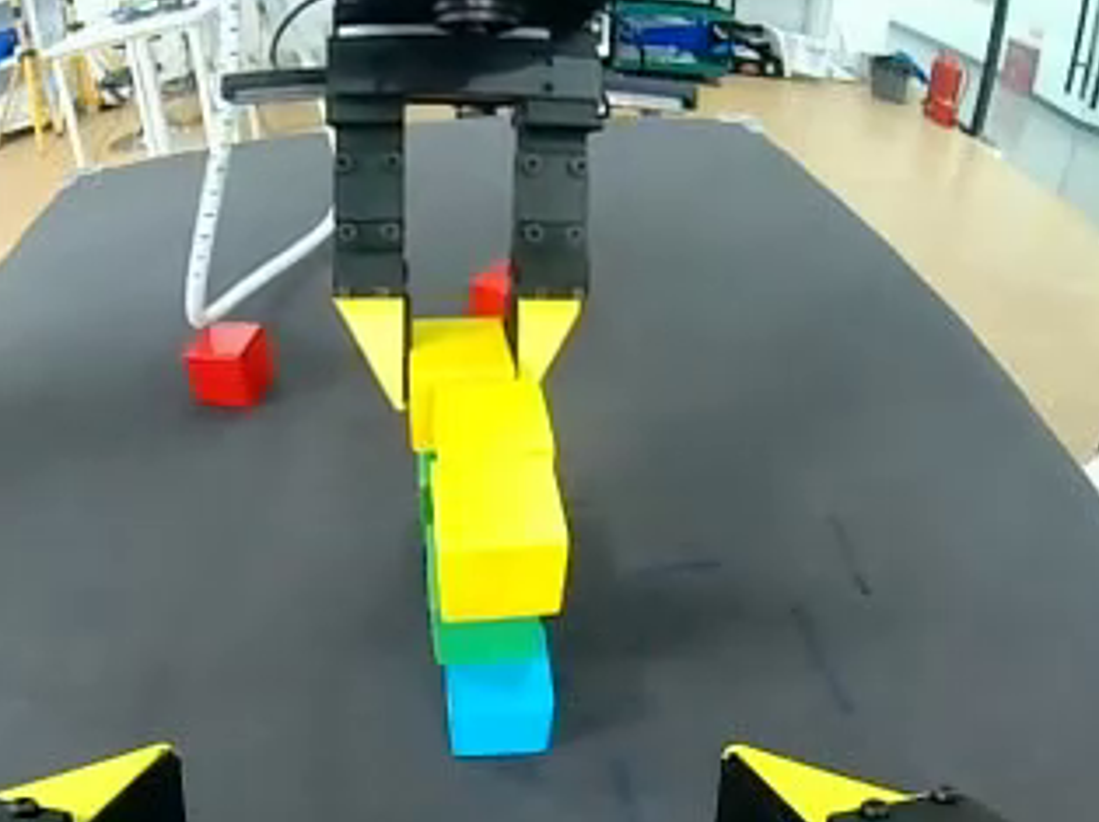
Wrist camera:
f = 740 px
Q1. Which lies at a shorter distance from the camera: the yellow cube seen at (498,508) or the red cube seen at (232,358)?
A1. yellow cube

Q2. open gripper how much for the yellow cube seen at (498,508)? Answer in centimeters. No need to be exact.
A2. 3

